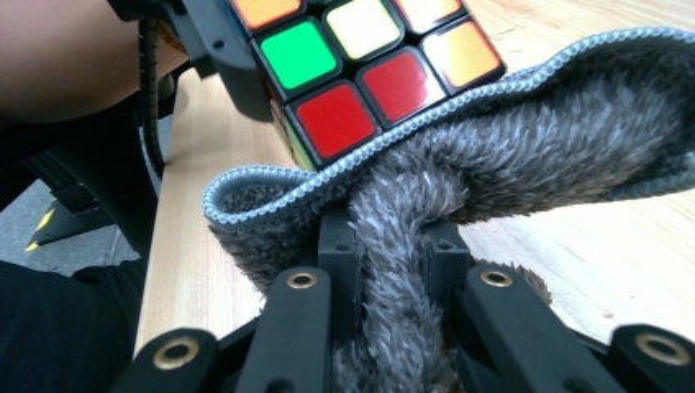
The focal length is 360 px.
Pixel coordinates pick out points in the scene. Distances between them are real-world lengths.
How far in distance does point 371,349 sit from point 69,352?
0.745 ft

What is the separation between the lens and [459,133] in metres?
0.09

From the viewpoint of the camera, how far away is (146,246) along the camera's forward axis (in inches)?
19.69

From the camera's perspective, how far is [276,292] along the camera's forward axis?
6.6 cm

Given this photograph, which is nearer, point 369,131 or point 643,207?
point 369,131

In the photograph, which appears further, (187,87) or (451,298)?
(187,87)

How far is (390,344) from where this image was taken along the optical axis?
0.07 m

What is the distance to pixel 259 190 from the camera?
9.2cm

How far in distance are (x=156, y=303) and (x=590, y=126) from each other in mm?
230

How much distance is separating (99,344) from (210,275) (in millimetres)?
91

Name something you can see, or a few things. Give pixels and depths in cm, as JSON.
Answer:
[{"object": "grey cloth", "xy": [526, 138], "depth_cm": 8.3}]

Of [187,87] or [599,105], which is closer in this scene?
[599,105]

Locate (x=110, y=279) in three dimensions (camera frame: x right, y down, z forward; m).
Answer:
(-0.211, 0.073, 0.317)

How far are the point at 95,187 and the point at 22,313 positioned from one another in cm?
24.6

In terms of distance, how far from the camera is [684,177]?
8.6 cm

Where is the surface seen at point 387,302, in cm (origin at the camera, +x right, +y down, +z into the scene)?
(0.9, 2.2, 7.5)

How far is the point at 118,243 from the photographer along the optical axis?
119.5cm

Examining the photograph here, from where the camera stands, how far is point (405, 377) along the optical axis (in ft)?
0.23
